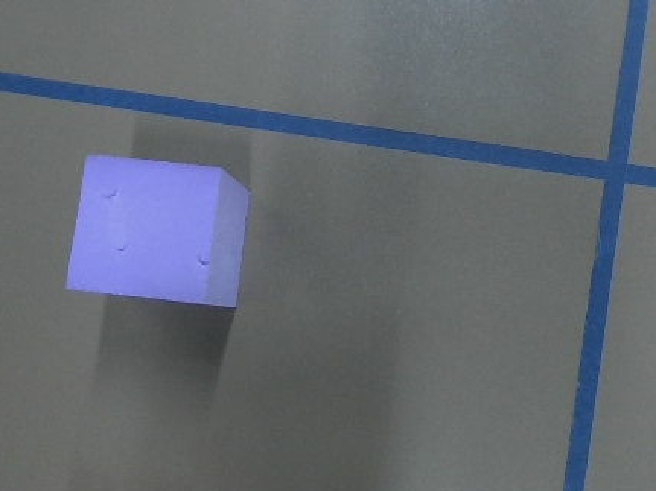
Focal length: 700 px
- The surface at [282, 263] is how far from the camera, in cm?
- ~36.3cm
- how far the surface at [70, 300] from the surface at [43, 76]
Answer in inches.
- ~4.8in
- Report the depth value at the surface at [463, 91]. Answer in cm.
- ~36.4cm
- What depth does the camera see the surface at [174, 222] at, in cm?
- ~30.9cm
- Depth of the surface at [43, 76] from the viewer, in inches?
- ~15.3in
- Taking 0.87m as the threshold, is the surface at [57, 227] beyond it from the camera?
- no
